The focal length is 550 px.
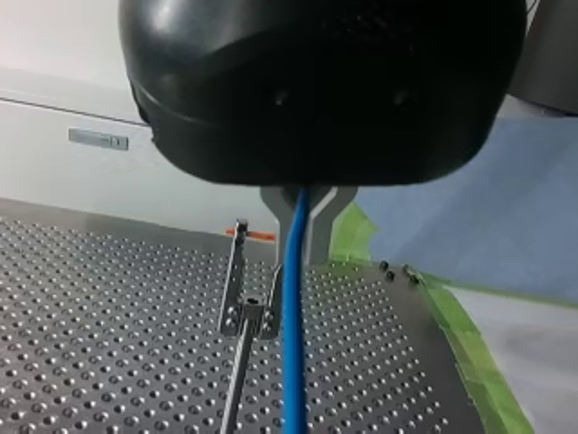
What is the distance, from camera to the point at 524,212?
0.956 meters

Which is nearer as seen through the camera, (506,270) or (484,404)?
(484,404)

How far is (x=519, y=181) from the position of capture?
101.0 centimetres

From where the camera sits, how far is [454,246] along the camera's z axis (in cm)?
90.3

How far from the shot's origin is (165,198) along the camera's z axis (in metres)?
1.124

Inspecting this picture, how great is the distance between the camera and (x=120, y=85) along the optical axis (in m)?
1.271

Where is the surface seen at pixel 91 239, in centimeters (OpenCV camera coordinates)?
(-22.1, 2.5, 60.4)

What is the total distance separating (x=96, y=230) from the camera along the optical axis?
62.8 cm

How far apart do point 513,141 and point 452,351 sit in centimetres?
67.6

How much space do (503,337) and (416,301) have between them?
9.5 centimetres

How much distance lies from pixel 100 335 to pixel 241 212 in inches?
28.23

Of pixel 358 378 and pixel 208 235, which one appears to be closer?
pixel 358 378

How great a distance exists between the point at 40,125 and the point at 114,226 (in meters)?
0.539

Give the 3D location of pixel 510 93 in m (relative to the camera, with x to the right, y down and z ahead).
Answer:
(0.500, -0.280, 1.288)

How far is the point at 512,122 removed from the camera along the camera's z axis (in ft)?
3.720

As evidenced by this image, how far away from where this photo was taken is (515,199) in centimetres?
97.8

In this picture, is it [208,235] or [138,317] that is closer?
[138,317]

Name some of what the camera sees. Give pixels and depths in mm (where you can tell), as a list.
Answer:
- blue cable (291, 360)
- clip (235, 302): 279 mm
